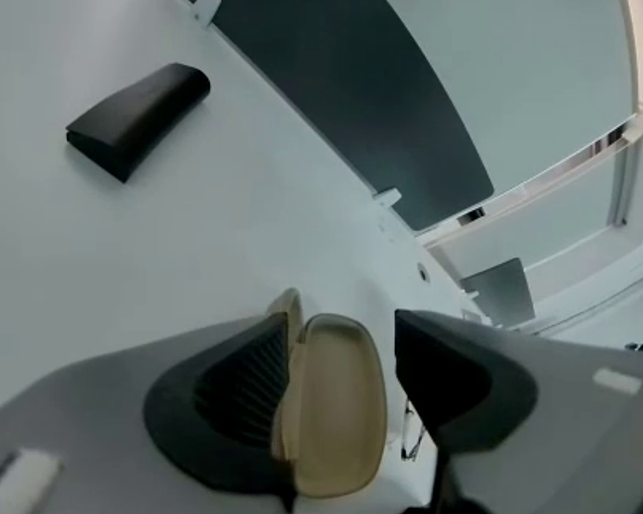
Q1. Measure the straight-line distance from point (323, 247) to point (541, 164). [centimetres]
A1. 79.3 centimetres

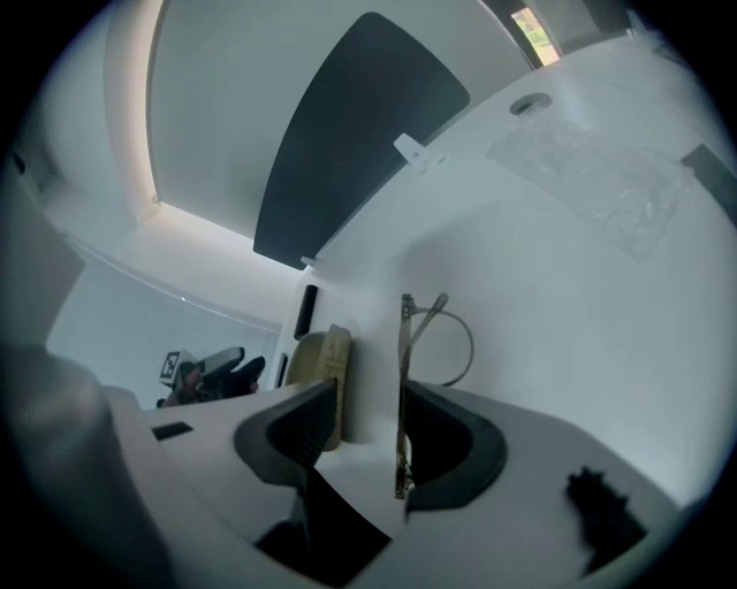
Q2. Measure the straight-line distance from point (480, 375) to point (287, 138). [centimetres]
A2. 49.5 centimetres

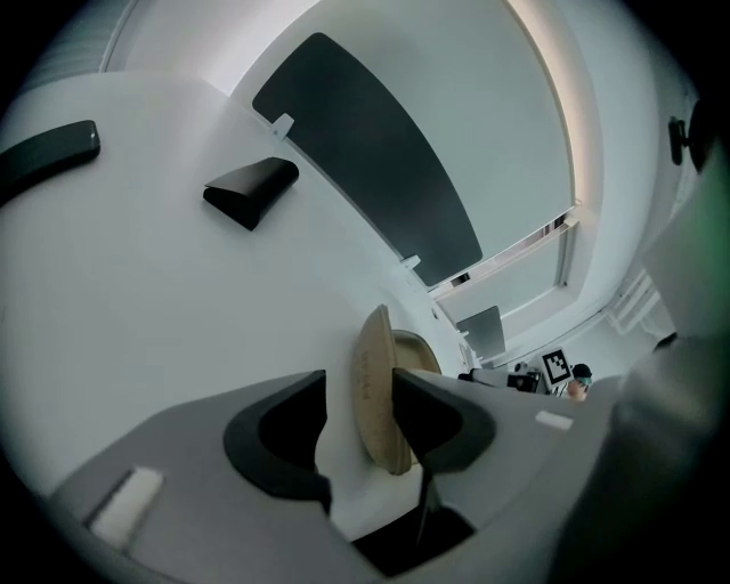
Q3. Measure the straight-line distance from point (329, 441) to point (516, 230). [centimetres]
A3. 99.2 centimetres

